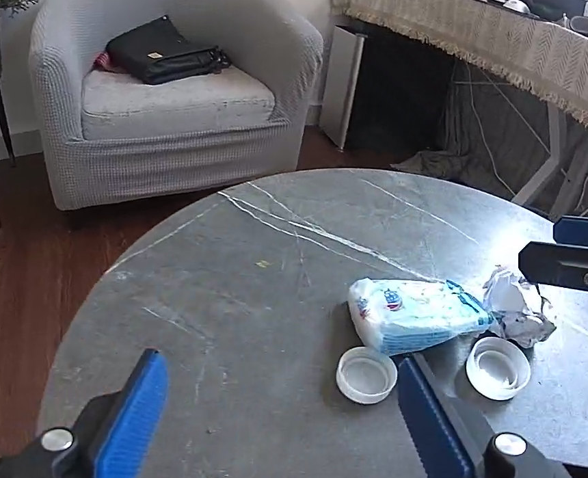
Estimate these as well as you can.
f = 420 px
Which object, the spot at pixel x=547, y=362 or the spot at pixel x=381, y=122, has more distance to the camera? Return JSON. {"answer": "spot at pixel x=381, y=122"}
Which object, the spot at pixel x=457, y=438 or the spot at pixel x=461, y=355, has more distance to the camera? Return JSON. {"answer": "spot at pixel x=461, y=355"}
Which object, the spot at pixel x=33, y=75 or the spot at pixel x=417, y=68, has more distance to the camera? Return JSON. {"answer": "spot at pixel x=417, y=68"}
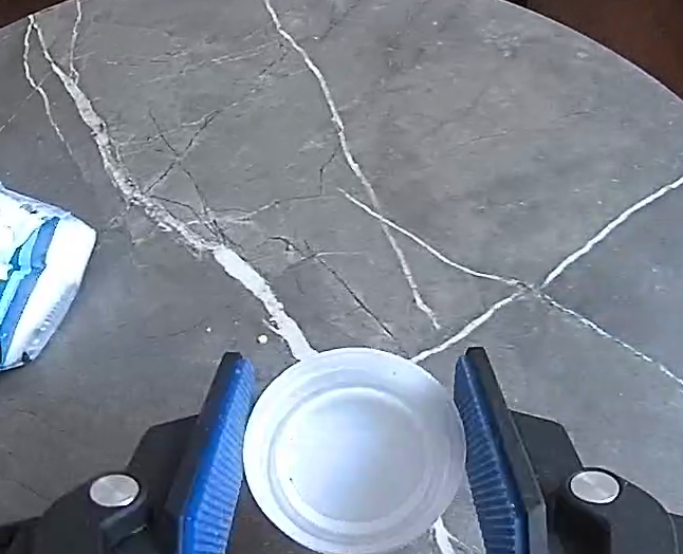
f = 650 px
Which object, the spot at pixel x=527, y=119 or the spot at pixel x=354, y=402, has more distance to the camera? Return JSON. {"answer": "spot at pixel x=527, y=119"}
Which object, the spot at pixel x=419, y=533 or the spot at pixel x=392, y=93, has more distance to the camera? Return JSON. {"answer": "spot at pixel x=392, y=93"}
Which object, the spot at pixel x=499, y=515 or the spot at pixel x=613, y=65, has more distance to the camera? Return JSON. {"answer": "spot at pixel x=613, y=65"}
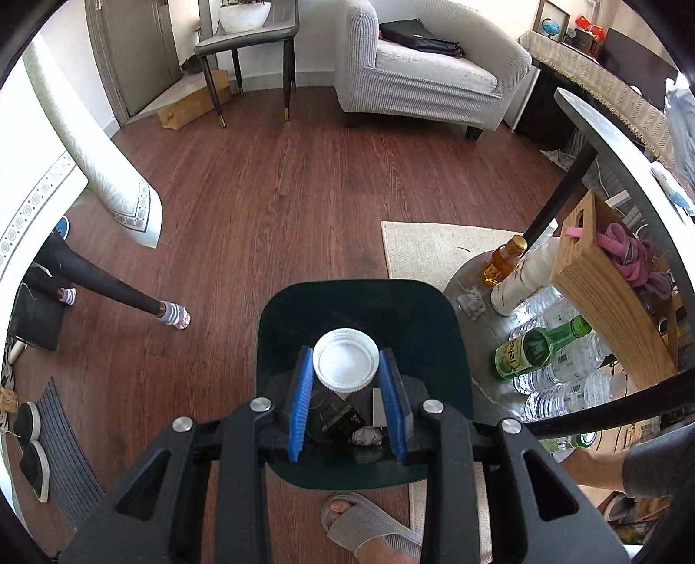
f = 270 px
Which object, the spot at pixel x=320, y=251 or the spot at pixel x=341, y=445, has more distance to the camera? Return JSON. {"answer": "spot at pixel x=320, y=251"}
Which object, the spot at pixel x=157, y=159 or the spot at pixel x=151, y=437, has more distance to the camera? Return JSON. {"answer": "spot at pixel x=157, y=159"}
Which object, the spot at pixel x=169, y=182 or the spot at pixel x=308, y=130, has more distance to the camera? Return JSON. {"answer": "spot at pixel x=308, y=130"}
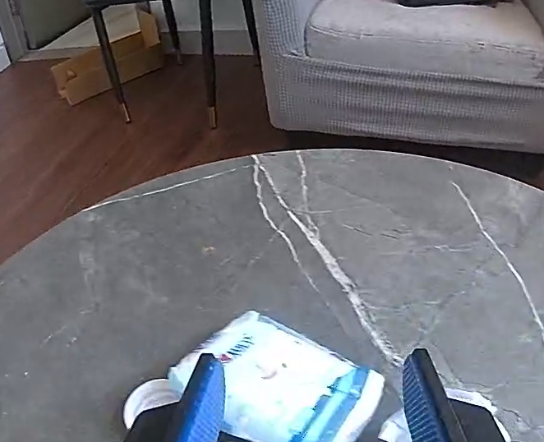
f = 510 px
Which object, the spot at pixel x=232, y=55 or the spot at pixel x=326, y=195, has more distance to the camera? Return JSON. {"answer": "spot at pixel x=232, y=55"}
Which object, the spot at pixel x=263, y=98 or the spot at pixel x=292, y=52, has more distance to the camera? Return JSON. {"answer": "spot at pixel x=263, y=98"}
Which object, the spot at pixel x=76, y=412 or the spot at pixel x=534, y=62, has more distance to the camera? Return JSON. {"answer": "spot at pixel x=534, y=62"}
